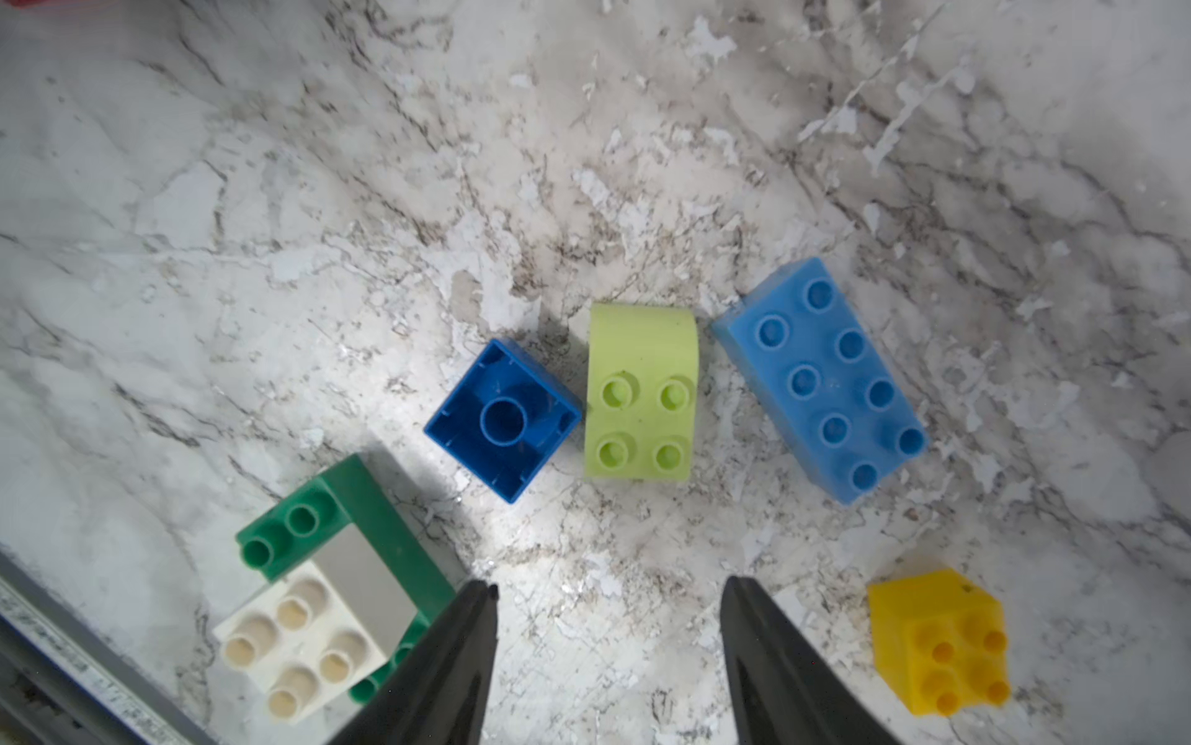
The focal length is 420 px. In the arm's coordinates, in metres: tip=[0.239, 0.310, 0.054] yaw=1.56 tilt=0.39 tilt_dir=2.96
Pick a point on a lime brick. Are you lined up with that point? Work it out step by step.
Lime brick: at (642, 365)
Where the gripper would land: (591, 515)
Gap right in the picture ≈ 0.013 m
Gap up in the picture ≈ 0.049 m
Picture right, in the arm's axes = (cos(yaw), sin(yaw)) = (cos(1.56), sin(1.56)) = (0.011, 1.000)
Picture up, in the arm's axes = (-sin(yaw), cos(yaw)) = (-1.000, 0.011)
Move = gap right * picture right + gap up * picture up = 0.013 * (0.011, 1.000) + 0.049 * (-1.000, 0.011) = (-0.049, 0.014) m
Goal = tip + move = (0.239, 0.310) + (-0.049, 0.014) = (0.190, 0.324) m
Length of the move = sqrt((-0.049)^2 + 0.014^2) = 0.051 m
Lined up (within 0.02 m)? 0.051 >= 0.02, so no
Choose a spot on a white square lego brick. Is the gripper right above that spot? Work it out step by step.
White square lego brick: at (320, 627)
Where the gripper would land: (591, 515)
Gap right in the picture ≈ -0.070 m
Gap up in the picture ≈ -0.012 m
Picture right, in the arm's axes = (cos(yaw), sin(yaw)) = (cos(1.56), sin(1.56)) = (0.011, 1.000)
Picture up, in the arm's axes = (-sin(yaw), cos(yaw)) = (-1.000, 0.011)
Move = gap right * picture right + gap up * picture up = -0.070 * (0.011, 1.000) + (-0.012) * (-1.000, 0.011) = (0.011, -0.070) m
Goal = tip + move = (0.239, 0.310) + (0.011, -0.070) = (0.250, 0.240) m
Length of the move = sqrt(0.011^2 + (-0.070)^2) = 0.071 m
Lined up (within 0.02 m)? 0.071 >= 0.02, so no
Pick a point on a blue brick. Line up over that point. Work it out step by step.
Blue brick: at (796, 343)
Where the gripper would land: (591, 515)
Gap right in the picture ≈ 0.057 m
Gap up in the picture ≈ 0.056 m
Picture right, in the arm's axes = (cos(yaw), sin(yaw)) = (cos(1.56), sin(1.56)) = (0.011, 1.000)
Picture up, in the arm's axes = (-sin(yaw), cos(yaw)) = (-1.000, 0.011)
Move = gap right * picture right + gap up * picture up = 0.057 * (0.011, 1.000) + 0.056 * (-1.000, 0.011) = (-0.055, 0.058) m
Goal = tip + move = (0.239, 0.310) + (-0.055, 0.058) = (0.184, 0.368) m
Length of the move = sqrt((-0.055)^2 + 0.058^2) = 0.080 m
Lined up before the move (within 0.02 m)? 0.080 >= 0.02, so no
